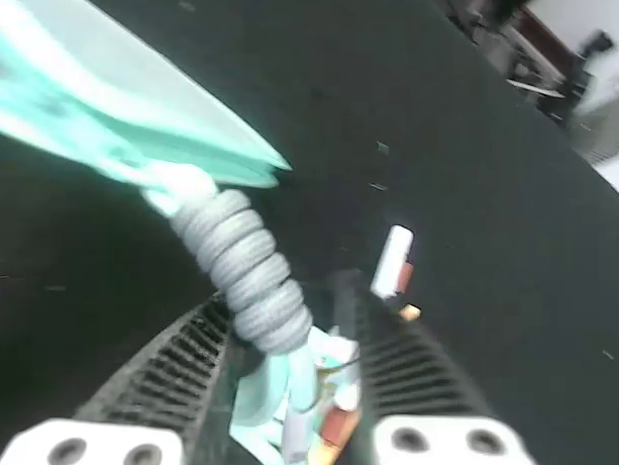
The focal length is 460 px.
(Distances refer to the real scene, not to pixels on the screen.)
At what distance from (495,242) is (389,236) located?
10.3cm

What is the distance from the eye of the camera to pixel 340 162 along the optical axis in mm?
356

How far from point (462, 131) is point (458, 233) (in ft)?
0.315

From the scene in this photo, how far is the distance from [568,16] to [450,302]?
1.667 meters

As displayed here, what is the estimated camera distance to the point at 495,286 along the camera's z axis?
381mm

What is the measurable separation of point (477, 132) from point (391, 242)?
14.6 centimetres

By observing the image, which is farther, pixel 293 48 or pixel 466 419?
pixel 293 48

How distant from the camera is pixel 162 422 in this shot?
8.1 centimetres

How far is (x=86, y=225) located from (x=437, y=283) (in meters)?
0.253

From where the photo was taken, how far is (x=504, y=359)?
0.366m

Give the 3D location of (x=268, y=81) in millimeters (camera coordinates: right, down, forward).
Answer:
(-32, -116, 349)

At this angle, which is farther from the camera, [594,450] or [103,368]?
[594,450]

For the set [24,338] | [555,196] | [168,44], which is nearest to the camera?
[24,338]

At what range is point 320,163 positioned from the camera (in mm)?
349

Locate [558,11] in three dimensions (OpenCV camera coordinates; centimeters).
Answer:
(87.9, -77.9, 162.0)

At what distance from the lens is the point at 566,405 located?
37.8cm

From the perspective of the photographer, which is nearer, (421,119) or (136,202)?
(136,202)

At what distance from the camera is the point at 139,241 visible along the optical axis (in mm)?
286

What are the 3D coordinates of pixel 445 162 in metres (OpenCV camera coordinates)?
(0.117, -0.060, 0.395)

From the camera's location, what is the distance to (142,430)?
7.6 cm

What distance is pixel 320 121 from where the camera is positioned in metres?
0.358

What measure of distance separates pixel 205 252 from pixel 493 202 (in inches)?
13.67

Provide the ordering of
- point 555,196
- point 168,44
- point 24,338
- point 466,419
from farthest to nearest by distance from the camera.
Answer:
point 555,196
point 168,44
point 24,338
point 466,419
